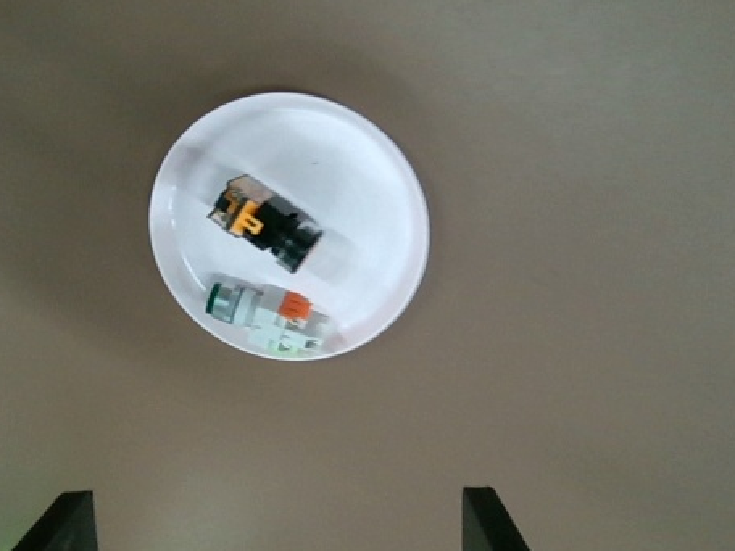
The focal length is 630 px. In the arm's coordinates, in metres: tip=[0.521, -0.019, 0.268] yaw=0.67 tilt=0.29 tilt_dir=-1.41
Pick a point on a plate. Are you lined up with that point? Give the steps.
Plate: at (310, 149)
Where the gripper would land: (356, 218)
Offset right in the picture ≈ -0.030 m
Offset up in the picture ≈ 0.046 m
Picture right, in the arm's axes = (cos(yaw), sin(yaw)) = (cos(0.67), sin(0.67)) = (0.784, 0.621)
Picture up, in the arm's axes = (-sin(yaw), cos(yaw)) = (-0.621, 0.784)
Move = offset right × picture right + offset up × picture up = -0.030 × (0.784, 0.621) + 0.046 × (-0.621, 0.784) = (-0.052, 0.017) m
Target = tip + move = (0.521, -0.019) + (-0.052, 0.017) = (0.469, -0.002) m
Length of the move = √((-0.052)² + 0.017²) = 0.055 m
Lined up (within 0.02 m)? 0.055 ≥ 0.02, so no
